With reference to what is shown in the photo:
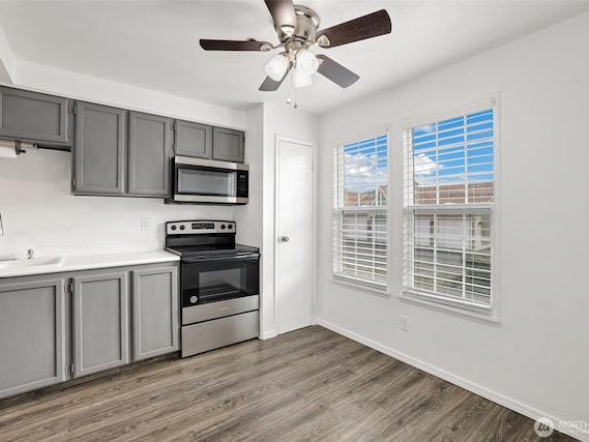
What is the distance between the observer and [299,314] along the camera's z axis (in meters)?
3.47

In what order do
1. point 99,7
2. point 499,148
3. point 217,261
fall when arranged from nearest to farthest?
point 99,7
point 499,148
point 217,261

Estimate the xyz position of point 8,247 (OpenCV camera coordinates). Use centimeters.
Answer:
(-232, 22, 249)

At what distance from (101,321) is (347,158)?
106 inches

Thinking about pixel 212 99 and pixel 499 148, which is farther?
pixel 212 99

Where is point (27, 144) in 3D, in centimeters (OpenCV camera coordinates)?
(-217, -62, 249)

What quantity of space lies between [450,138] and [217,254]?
7.39 feet

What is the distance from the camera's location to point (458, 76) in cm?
230

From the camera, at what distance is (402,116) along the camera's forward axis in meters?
2.69

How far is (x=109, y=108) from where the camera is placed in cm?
266

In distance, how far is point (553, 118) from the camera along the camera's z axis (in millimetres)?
1845

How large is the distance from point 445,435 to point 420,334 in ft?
2.79

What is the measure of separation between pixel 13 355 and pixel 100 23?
2250 millimetres

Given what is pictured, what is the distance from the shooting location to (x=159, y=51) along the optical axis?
2.18m

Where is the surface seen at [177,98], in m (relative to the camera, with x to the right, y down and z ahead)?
(-1.15, -1.21, 3.01)

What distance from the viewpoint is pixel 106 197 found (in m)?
2.87

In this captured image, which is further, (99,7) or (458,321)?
(458,321)

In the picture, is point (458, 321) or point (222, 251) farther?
point (222, 251)

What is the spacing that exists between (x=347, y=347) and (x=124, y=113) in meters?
3.02

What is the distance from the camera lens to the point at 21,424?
1.90 m

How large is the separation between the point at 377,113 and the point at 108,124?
2.44 m

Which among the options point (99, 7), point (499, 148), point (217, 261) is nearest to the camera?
point (99, 7)

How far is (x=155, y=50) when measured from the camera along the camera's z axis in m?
2.17
